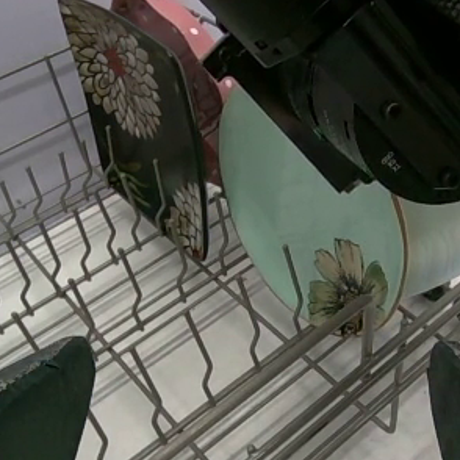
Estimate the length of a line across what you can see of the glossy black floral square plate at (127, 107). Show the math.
Physical size ≈ 19.9 cm
Opposite edges: (113, 12), (177, 244)
Apparent size = sqrt((177 - 113)^2 + (244 - 12)^2) = 241 px
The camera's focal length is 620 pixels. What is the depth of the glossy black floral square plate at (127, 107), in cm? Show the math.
Depth = focal length * physical size / apparent size = 620 * 19.9 / 241 = 51.2 cm
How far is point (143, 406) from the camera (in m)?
0.491
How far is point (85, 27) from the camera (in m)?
0.512
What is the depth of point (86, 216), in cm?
63.7
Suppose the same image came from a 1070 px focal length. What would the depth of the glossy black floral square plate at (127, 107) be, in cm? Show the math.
Depth = focal length * physical size / apparent size = 1070 * 19.9 / 241 = 88.4 cm
